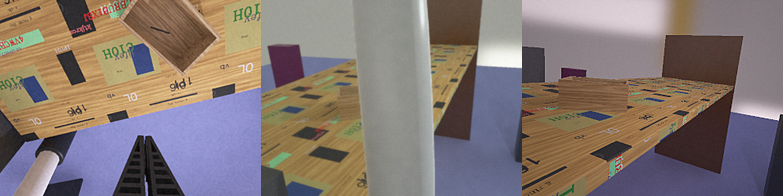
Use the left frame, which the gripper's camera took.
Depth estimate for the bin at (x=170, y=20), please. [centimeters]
around 34.4 centimeters

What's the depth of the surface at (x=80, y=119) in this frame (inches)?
around 18.8 inches

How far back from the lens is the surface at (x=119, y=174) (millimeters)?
around 1901 millimeters

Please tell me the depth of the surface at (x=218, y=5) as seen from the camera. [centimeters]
around 33.1 centimeters

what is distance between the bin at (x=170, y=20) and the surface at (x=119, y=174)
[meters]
around 1.883 meters

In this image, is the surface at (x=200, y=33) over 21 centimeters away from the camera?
yes

